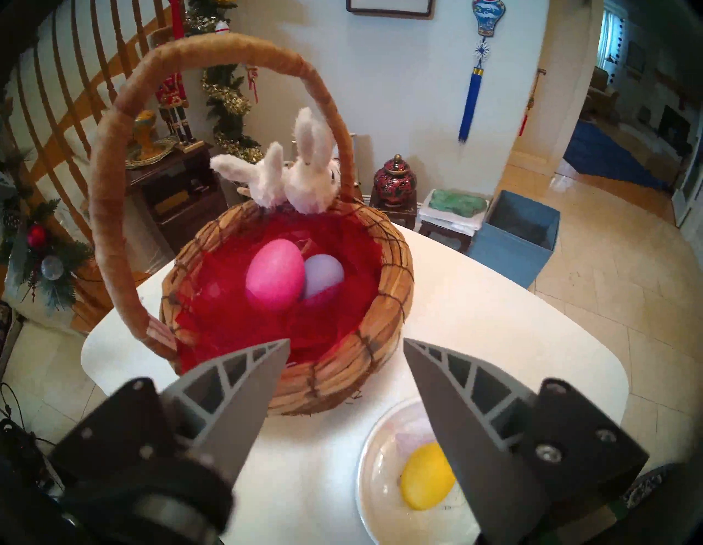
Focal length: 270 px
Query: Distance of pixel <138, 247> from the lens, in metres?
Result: 1.184
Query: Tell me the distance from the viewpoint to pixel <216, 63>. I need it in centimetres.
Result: 10.7
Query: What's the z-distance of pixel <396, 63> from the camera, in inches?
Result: 43.6
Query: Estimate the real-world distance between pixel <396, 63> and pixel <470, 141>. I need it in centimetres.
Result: 50.5
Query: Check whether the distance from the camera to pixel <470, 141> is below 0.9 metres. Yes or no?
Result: no
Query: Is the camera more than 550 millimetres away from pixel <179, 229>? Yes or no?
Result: yes
